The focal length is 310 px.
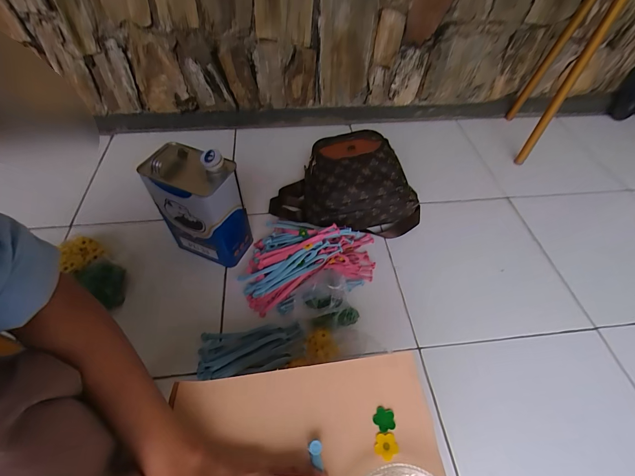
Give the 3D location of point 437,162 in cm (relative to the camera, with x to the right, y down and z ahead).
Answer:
(45.9, -28.9, 119.2)

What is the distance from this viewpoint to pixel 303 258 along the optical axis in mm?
667

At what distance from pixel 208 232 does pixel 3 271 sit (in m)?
0.42

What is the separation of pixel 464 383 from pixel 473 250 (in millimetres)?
316

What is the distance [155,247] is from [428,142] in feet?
3.17

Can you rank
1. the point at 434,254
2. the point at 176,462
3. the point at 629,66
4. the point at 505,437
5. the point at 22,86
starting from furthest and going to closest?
the point at 629,66
the point at 22,86
the point at 434,254
the point at 505,437
the point at 176,462

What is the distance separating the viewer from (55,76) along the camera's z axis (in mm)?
857

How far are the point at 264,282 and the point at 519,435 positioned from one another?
566mm

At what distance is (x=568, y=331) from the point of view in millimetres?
651

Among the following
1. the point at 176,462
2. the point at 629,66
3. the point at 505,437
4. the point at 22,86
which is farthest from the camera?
the point at 629,66

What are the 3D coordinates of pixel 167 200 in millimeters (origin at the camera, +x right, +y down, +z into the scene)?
(-293, -73, 605)

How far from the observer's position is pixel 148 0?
76.2 cm

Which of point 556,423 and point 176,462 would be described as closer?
point 176,462

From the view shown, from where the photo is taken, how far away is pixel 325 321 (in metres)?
0.60

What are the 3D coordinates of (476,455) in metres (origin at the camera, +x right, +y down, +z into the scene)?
(0.282, 0.386, 0.552)

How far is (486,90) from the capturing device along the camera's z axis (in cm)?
103.5

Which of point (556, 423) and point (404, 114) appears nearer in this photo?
point (556, 423)

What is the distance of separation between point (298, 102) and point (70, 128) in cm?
69.8

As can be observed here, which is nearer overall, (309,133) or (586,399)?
(586,399)

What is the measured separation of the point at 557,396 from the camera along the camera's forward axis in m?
0.61

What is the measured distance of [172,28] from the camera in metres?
0.80

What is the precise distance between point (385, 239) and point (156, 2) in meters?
0.81

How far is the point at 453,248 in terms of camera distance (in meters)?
0.77
